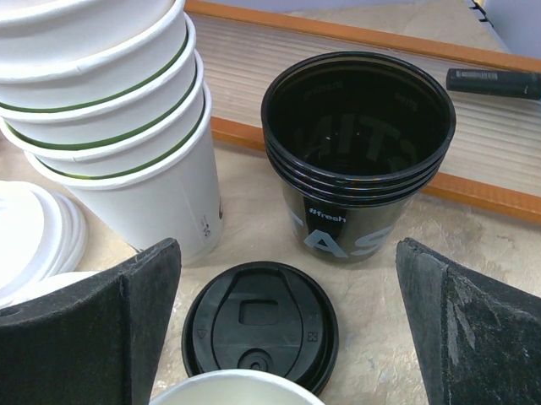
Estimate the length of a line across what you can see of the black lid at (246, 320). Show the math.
Actual size ≈ 8.4 cm
Edges: (188, 312), (337, 334)
Size in pixels = √((337 - 188)² + (334 - 312)²) = 151 px
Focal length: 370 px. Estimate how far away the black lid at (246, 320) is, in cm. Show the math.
Distance from the camera = focal length · actual size / size in pixels = 370 · 8.4 / 151 = 20.6 cm
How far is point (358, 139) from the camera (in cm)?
23.0
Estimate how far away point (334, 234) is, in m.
0.197
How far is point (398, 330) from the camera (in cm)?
22.0
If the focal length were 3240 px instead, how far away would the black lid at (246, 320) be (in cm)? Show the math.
Distance from the camera = focal length · actual size / size in pixels = 3240 · 8.4 / 151 = 180.2 cm
